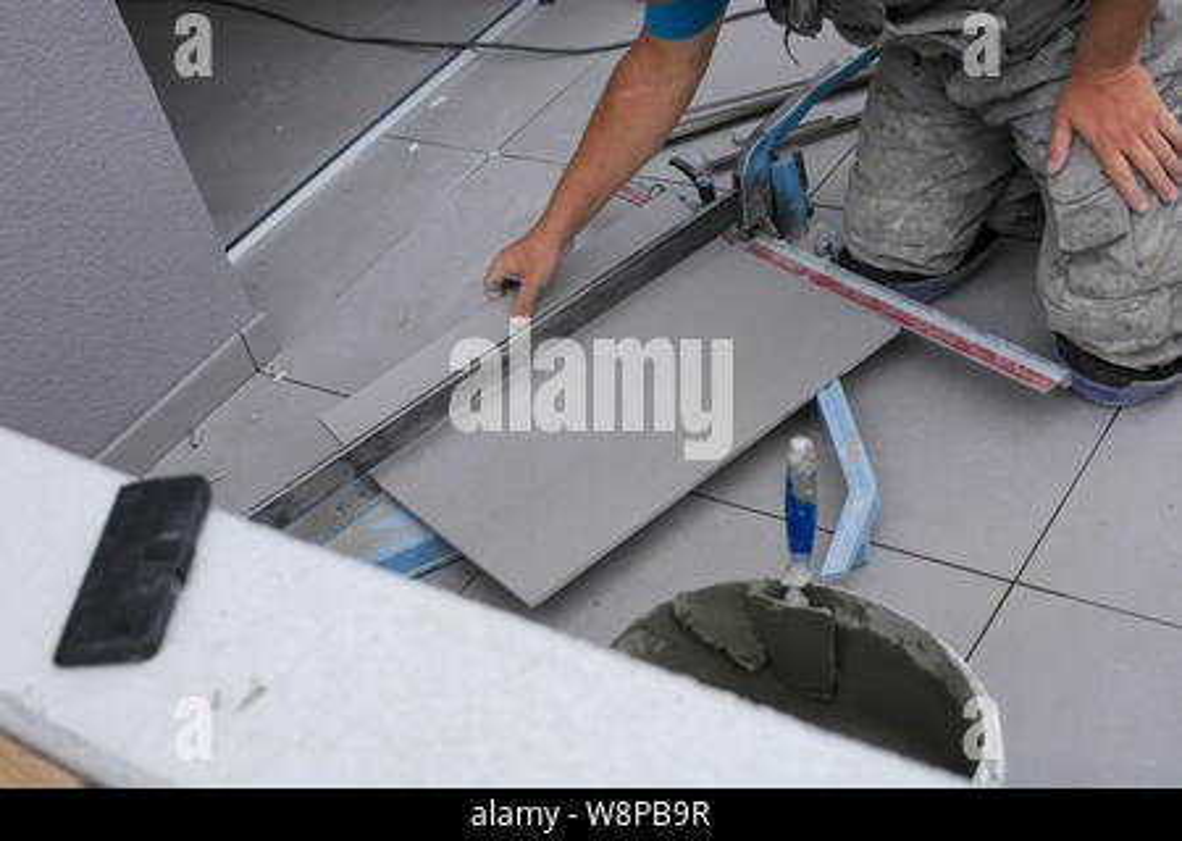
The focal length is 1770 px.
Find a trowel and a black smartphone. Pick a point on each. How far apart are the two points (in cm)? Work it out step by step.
Trowel: at (791, 608), depth: about 148.3 cm
Black smartphone: at (135, 571), depth: about 110.2 cm
Gap across the image: about 45.7 cm
Depth gap = 148.3 - 110.2 = 38.1 cm
Straight-line distance = sqrt(gap across the image^2 + depth gap^2) = sqrt(45.7^2 + 38.1^2) = 59.5 cm
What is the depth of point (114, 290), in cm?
207.9
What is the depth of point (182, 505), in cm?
112.0
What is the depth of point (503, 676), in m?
1.05
